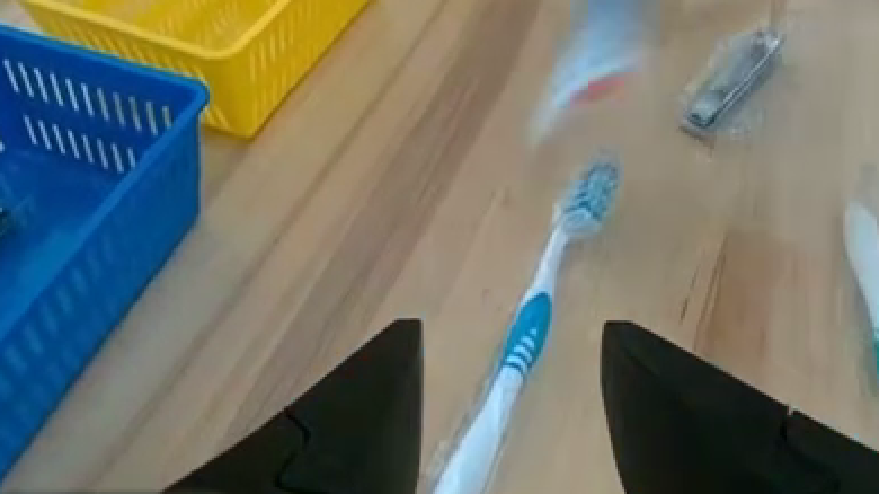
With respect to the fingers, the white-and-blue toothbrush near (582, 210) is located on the right.
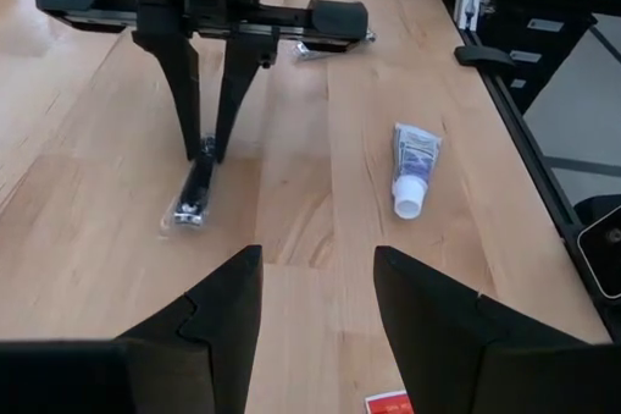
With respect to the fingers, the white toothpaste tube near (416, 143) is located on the right.
